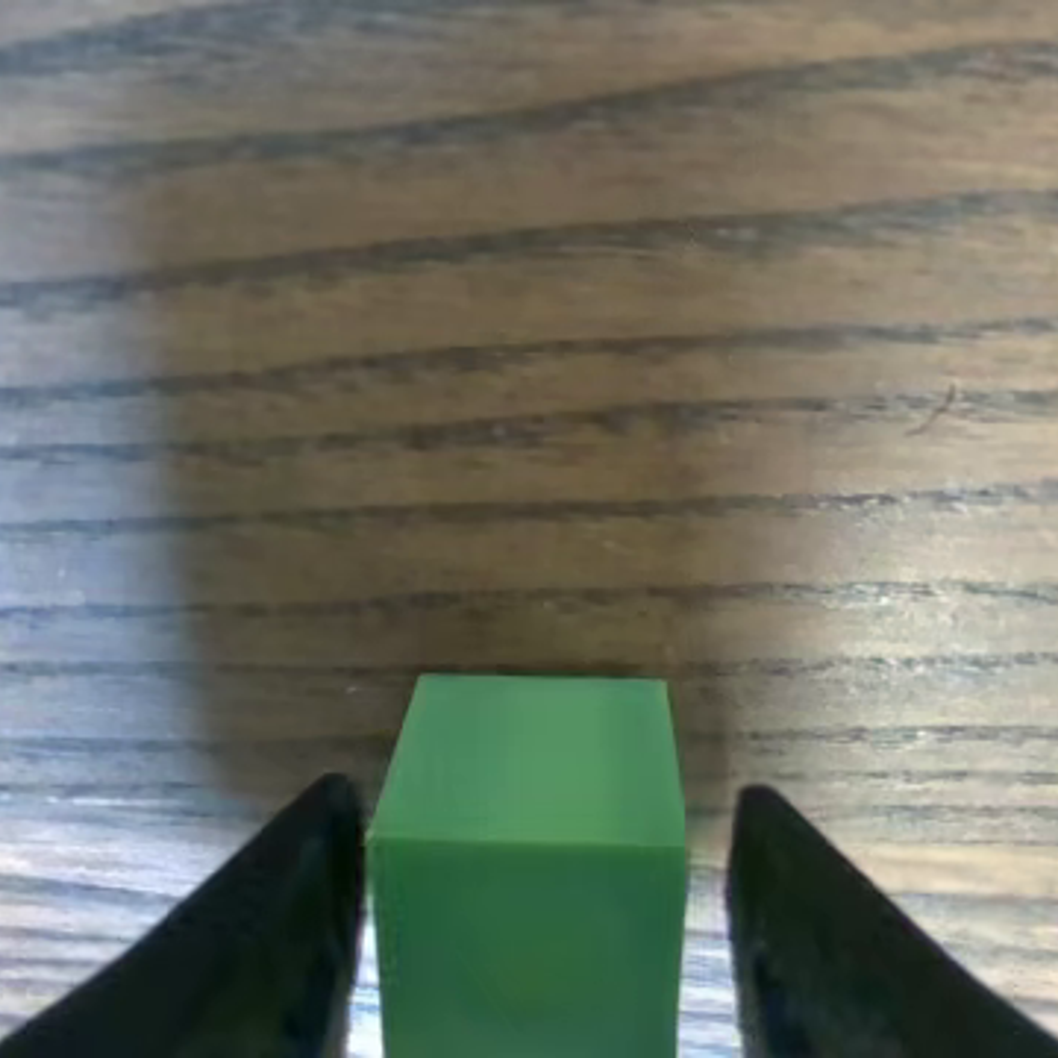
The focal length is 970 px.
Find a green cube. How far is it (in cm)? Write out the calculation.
Position in the image: (527, 839)
Edges: (371, 866), (686, 866)
Size in pixels = 686 - 371 = 315 px
Actual size ≈ 2.6 cm
Depth = focal length · actual size / size in pixels = 970 · 2.6 / 315 = 8.0 cm
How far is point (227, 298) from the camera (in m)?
0.092
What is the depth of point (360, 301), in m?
0.092
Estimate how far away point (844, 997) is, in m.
0.066
